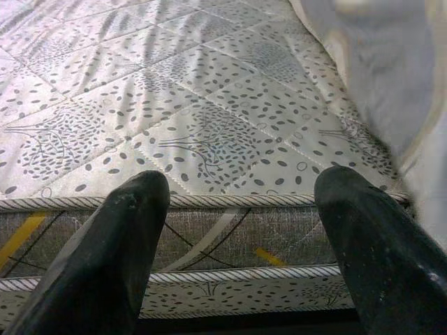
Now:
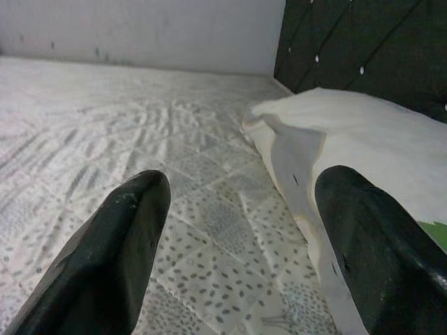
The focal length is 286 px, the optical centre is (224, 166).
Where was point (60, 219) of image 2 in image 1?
[98, 53]
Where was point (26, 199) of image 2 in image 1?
[59, 38]
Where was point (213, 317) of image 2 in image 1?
[268, 126]
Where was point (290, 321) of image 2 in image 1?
[348, 135]
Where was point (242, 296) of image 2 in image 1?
[296, 113]
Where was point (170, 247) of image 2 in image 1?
[216, 73]
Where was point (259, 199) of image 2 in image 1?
[308, 42]
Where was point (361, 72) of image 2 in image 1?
out of view
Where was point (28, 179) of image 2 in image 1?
[58, 22]
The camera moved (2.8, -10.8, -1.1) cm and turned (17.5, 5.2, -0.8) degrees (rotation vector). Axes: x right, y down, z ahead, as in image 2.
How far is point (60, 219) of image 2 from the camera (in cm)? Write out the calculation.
In image 1: (98, 53)
Lens distortion: small
Without the rotation = (98, 53) rotated by (-17.5, -5.2, 0.8) degrees = (77, 141)
Shift in y = 141 - 219 = -78 px
Pixels from centre = 141 - 166 = -25 px
Depth = (focal length * move down - pixels from centre * move ahead) / shift = (286 * (-10.8) - (-25) * (-1.1)) / (-78) = (-3088.8 - 27.5) / (-78) = -3116.3 / (-78) = 40.0 cm
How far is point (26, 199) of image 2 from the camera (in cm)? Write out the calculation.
In image 1: (59, 38)
Lens distortion: small
Without the rotation = (59, 38) rotated by (-17.5, -5.2, 0.8) degrees = (40, 126)
Shift in y = 126 - 199 = -73 px
Pixels from centre = 126 - 166 = -40 px
Depth = (focal length * move down - pixels from centre * move ahead) / shift = (286 * (-10.8) - (-40) * (-1.1)) / (-73) = (-3088.8 - 44) / (-73) = -3132.8 / (-73) = 42.9 cm
